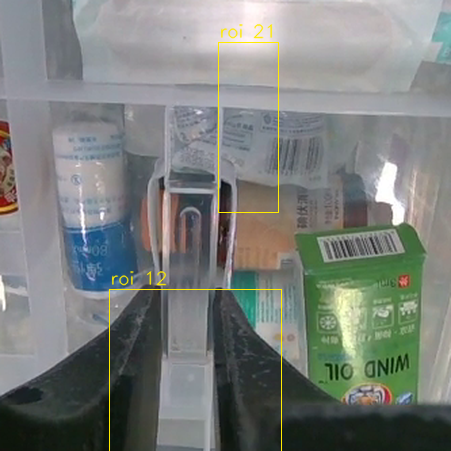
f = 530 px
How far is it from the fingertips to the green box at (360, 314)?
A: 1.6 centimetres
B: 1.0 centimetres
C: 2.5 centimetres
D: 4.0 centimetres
D: 4.0 centimetres
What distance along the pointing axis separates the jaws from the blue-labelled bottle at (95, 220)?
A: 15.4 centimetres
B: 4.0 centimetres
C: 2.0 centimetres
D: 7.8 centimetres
D: 7.8 centimetres
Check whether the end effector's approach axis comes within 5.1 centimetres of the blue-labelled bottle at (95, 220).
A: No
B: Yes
A: No
